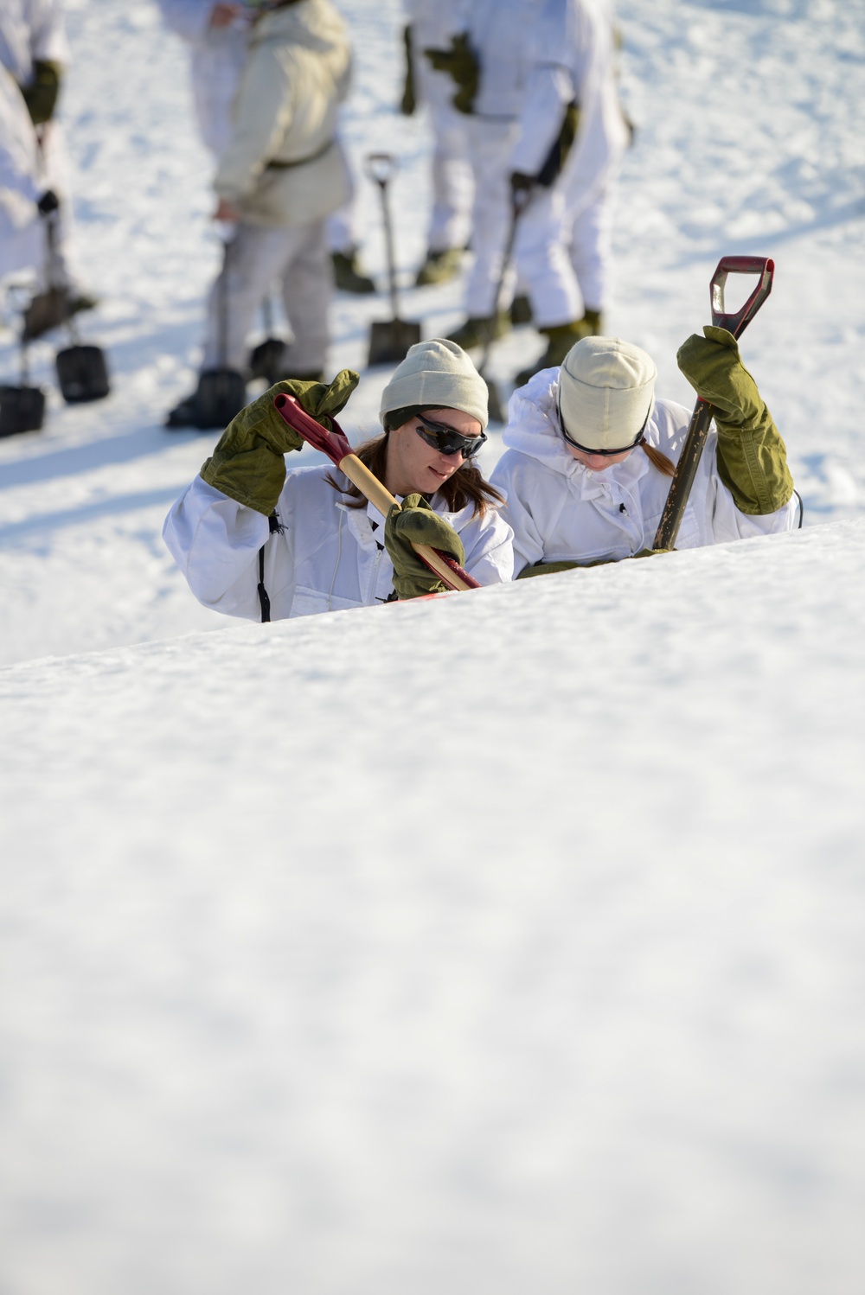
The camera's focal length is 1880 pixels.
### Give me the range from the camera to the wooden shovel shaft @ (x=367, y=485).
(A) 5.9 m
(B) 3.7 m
(B)

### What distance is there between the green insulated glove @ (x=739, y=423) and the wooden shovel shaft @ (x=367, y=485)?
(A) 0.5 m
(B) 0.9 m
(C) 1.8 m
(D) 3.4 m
(B)

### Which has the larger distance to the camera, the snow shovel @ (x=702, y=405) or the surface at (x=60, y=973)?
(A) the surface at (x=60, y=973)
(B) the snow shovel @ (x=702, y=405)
(B)

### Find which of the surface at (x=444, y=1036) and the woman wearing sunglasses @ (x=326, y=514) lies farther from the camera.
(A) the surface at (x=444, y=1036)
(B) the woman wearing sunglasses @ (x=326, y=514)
(B)

